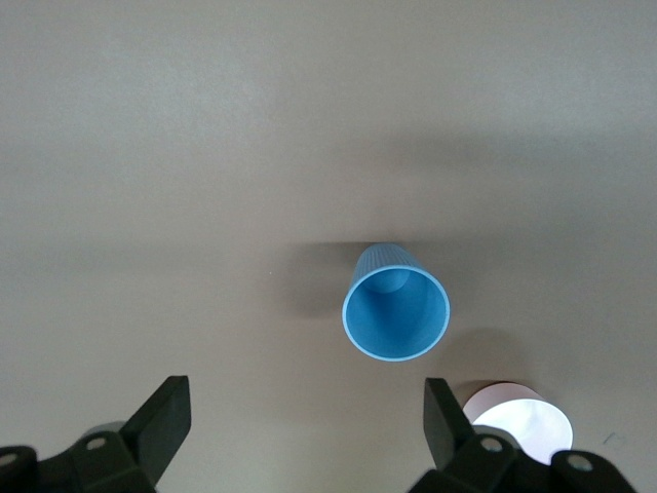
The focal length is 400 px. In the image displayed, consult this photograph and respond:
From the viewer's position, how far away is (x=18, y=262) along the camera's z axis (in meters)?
0.406

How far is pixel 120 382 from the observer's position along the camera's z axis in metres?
0.449

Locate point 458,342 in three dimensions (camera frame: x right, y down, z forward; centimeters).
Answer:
(13.8, 10.0, 43.4)

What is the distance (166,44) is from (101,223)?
0.182m

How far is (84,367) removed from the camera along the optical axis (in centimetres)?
44.3

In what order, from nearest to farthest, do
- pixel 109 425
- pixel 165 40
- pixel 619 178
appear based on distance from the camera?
pixel 165 40
pixel 619 178
pixel 109 425

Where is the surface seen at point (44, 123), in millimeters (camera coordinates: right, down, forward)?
(-266, -118, 365)

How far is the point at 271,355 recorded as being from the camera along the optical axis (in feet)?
1.439

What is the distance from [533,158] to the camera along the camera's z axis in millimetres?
377

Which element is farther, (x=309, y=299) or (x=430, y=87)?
(x=309, y=299)

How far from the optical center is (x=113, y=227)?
0.395 meters

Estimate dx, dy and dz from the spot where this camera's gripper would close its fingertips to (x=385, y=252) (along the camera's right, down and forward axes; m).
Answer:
(0.057, -0.061, 0.185)

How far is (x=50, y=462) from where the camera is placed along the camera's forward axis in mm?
104

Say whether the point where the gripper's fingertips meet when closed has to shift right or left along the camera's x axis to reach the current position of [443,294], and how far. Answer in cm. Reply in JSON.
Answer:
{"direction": "right", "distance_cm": 9.0}

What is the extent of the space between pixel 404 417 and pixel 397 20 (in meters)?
0.414

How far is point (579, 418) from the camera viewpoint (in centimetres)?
46.4

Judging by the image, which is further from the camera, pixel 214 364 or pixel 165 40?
pixel 214 364

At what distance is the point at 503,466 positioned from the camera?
0.096 metres

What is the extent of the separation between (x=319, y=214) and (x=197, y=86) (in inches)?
6.31

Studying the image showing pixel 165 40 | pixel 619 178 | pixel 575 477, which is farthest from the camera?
pixel 619 178

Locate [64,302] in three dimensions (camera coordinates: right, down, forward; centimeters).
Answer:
(-28.4, 5.5, 41.9)

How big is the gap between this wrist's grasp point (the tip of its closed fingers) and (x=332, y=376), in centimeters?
29.4

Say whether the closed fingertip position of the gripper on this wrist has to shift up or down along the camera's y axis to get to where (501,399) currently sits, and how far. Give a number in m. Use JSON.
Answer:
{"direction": "down", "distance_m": 0.093}

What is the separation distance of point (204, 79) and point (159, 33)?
5.2 centimetres

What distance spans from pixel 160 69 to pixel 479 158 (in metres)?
0.304

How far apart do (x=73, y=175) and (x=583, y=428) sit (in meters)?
0.624

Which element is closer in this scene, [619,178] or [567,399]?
[619,178]
